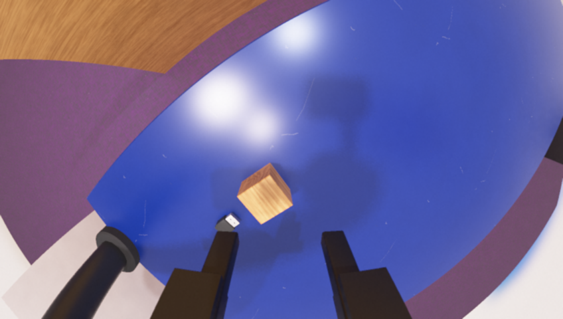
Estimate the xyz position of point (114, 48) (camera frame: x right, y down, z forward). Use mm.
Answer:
(-487, -324, 419)

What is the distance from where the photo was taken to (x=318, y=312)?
0.330 m

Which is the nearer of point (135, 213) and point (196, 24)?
point (135, 213)

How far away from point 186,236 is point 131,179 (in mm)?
112

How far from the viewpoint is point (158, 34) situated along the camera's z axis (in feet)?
1.759

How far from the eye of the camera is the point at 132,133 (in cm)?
92.8

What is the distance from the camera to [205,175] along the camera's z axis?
0.792ft

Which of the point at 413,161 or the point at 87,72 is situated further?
the point at 87,72

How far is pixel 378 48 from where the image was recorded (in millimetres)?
207

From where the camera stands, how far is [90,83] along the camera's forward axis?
2.699ft

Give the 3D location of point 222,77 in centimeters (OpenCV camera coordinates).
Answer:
(-6.4, -8.9, 21.1)

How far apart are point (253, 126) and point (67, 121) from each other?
154.1cm

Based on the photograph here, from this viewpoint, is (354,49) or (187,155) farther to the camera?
(187,155)

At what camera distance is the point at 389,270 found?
0.307 meters

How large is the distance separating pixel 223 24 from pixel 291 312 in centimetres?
104.1

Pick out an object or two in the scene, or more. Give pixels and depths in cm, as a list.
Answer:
- plug (227, 222): 24.8 cm
- cube (265, 194): 20.7 cm

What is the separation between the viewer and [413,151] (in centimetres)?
24.5

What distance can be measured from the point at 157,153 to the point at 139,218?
11.5 cm
